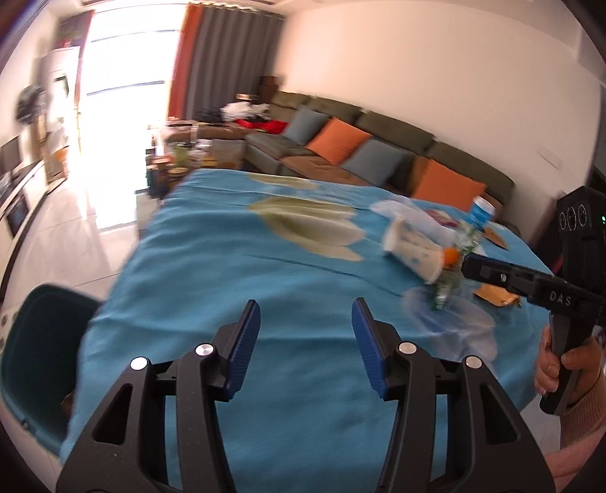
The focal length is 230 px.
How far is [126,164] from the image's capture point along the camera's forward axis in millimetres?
2125

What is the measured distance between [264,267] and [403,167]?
5.460 ft

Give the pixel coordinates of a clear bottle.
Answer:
[450, 273]

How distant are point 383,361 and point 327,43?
327.3 centimetres

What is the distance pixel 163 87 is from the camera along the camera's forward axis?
241.6 centimetres

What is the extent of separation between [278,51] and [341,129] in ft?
7.585

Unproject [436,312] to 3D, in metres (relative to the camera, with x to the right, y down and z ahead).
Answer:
(0.151, 0.080, 0.237)

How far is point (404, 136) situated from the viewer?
1612 millimetres

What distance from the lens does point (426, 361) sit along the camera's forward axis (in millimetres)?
65

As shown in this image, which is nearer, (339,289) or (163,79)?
(339,289)

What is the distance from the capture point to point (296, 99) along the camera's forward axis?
2442mm

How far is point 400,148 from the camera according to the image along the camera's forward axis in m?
1.612

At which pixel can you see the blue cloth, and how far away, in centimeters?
[234,265], 21.2 centimeters

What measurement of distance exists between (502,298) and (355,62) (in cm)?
266.0

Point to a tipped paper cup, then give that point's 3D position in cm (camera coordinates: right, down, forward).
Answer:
(413, 254), at (13.0, 1.3, 26.9)

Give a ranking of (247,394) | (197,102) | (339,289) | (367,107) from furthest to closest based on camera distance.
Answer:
(197,102)
(367,107)
(339,289)
(247,394)

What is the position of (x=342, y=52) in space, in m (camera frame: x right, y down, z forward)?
(0.397, -2.211, 2.012)

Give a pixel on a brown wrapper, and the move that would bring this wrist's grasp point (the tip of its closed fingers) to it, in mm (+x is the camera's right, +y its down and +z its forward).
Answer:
[496,296], offset (288, 44, 132)

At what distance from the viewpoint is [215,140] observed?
1.036 meters

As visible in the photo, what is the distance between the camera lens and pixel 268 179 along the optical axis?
40.7 centimetres

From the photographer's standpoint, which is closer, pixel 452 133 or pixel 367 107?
pixel 452 133

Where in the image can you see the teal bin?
[35, 352]
